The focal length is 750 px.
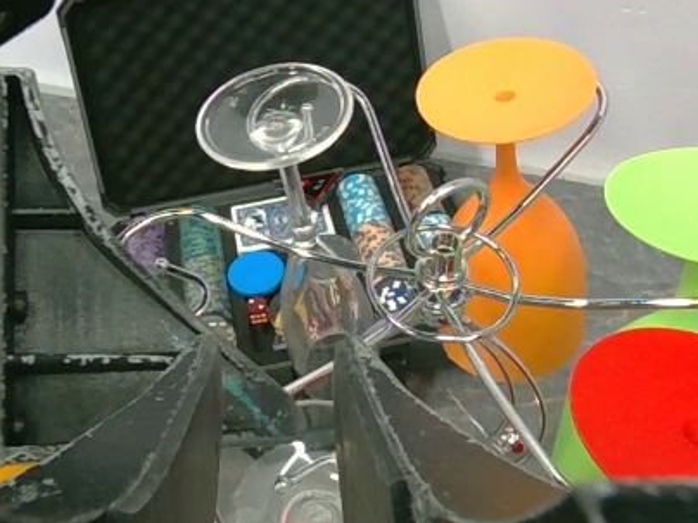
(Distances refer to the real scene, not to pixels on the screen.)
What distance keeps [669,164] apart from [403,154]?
461mm

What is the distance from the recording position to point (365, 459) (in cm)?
9.1

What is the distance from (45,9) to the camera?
22.7 centimetres

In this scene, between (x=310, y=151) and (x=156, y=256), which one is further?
(x=156, y=256)

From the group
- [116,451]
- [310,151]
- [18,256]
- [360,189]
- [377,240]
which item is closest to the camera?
[116,451]

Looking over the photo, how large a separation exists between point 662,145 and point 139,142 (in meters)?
0.517

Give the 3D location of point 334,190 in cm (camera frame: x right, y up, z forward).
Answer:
(-1.6, 6.7, 71.3)

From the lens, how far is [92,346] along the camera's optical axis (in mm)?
188

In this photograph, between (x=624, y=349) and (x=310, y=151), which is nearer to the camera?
(x=624, y=349)

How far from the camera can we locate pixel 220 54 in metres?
0.700

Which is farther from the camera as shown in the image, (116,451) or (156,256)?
(156,256)

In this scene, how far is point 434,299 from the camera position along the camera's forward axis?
282mm

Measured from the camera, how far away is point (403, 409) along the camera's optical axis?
0.104m

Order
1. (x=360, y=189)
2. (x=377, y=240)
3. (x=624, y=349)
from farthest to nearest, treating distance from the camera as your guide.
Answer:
(x=360, y=189)
(x=377, y=240)
(x=624, y=349)

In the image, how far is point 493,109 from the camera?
327mm

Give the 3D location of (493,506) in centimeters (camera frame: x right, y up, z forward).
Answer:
(1.3, -2.3, 7.1)

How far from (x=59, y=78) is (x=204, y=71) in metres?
0.384

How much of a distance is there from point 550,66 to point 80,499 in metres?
0.312

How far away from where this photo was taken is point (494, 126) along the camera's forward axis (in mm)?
320

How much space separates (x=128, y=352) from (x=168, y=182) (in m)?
0.554

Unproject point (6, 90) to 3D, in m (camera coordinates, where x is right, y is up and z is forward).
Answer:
(-0.088, 0.044, 0.184)

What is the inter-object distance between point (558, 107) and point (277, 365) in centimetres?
33.7

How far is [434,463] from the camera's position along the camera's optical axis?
0.277 feet
